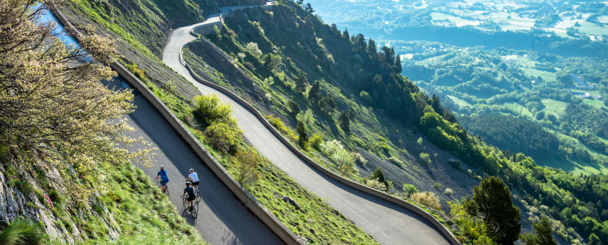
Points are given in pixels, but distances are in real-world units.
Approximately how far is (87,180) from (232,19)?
234ft

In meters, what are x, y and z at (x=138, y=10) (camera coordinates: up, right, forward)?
(17.55, -26.01, 47.34)

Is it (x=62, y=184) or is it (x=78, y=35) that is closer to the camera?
(x=62, y=184)

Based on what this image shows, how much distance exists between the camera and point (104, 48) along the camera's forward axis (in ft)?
35.4

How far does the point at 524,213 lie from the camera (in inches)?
2921

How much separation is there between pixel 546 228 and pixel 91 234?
118 feet

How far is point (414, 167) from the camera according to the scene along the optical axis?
226ft

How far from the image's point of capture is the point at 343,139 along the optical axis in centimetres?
5841

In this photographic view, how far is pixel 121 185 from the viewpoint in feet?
43.4

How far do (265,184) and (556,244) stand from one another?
28.0m

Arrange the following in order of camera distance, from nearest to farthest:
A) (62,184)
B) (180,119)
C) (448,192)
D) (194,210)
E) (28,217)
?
(28,217)
(62,184)
(194,210)
(180,119)
(448,192)

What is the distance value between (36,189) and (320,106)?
61.0 metres

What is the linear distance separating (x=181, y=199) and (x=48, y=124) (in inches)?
290

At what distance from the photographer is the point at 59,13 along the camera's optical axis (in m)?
26.3

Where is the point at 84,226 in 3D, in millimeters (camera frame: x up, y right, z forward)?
(-3094, -6512, 8945)

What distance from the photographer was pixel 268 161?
25828mm

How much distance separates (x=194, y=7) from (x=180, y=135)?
5909 cm

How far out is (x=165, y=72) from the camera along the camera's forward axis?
33.0 m

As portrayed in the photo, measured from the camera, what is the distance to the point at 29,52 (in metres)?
9.55

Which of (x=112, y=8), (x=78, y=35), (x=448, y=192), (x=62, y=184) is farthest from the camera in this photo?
(x=448, y=192)

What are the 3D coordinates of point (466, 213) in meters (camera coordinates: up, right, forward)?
(-8.24, 14.69, 27.17)

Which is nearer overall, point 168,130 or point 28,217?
point 28,217

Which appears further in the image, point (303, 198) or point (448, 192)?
point (448, 192)
